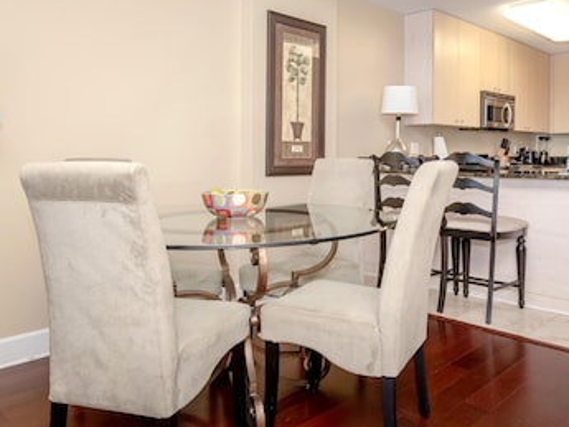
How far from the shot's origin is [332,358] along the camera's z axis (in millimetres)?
1852

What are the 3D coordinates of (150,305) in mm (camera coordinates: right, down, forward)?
(-362, 250, 1479)

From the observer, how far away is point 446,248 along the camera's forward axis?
359 cm

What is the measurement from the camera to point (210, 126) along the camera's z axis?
11.5 feet

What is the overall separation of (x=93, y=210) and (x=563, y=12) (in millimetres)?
4847

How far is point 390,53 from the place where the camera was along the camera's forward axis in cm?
485

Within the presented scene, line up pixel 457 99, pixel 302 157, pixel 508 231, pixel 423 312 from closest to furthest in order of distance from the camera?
pixel 423 312, pixel 508 231, pixel 302 157, pixel 457 99

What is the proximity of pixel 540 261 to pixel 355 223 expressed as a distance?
1.86 metres

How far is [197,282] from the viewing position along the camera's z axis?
2.51 meters

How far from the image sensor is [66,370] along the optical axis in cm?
161

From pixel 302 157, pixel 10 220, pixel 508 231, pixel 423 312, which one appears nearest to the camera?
pixel 423 312

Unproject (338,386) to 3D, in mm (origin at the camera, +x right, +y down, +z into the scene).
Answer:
(248, 775, 2423)

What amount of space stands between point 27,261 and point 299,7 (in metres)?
2.50

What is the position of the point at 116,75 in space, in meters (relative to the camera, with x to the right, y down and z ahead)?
(-0.94, -0.78, 3.00)

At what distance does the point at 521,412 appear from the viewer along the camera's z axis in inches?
85.0

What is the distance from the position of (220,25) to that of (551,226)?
101 inches

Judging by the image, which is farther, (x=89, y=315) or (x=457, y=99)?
(x=457, y=99)

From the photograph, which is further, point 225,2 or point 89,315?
point 225,2

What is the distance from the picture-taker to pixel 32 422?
214 cm

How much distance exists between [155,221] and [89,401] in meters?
0.59

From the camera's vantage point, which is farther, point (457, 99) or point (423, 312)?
point (457, 99)

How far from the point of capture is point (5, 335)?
271 cm

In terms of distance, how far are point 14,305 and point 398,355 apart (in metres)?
1.98
